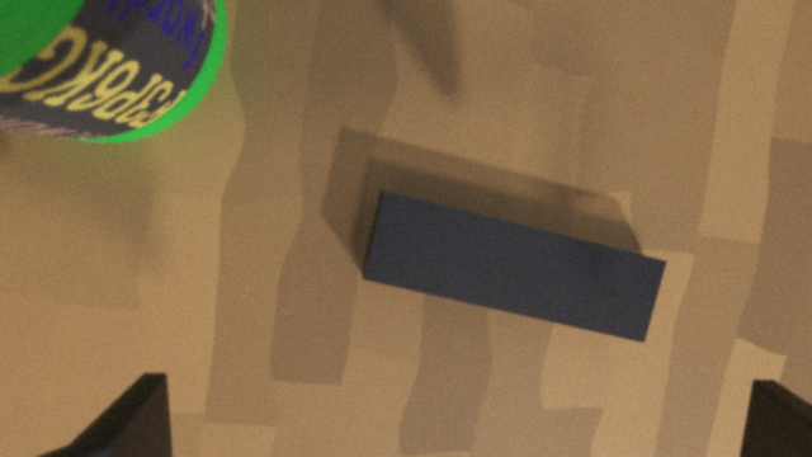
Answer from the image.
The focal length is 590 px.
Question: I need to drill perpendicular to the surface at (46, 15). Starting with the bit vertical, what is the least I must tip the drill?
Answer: About 90°.

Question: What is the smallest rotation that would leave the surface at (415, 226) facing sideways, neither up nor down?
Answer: About 90°.

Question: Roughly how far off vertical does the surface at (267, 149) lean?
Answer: About 90°.

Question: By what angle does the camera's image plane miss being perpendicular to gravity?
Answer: About 9°.

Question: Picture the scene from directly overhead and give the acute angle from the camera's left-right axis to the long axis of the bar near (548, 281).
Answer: About 14°.

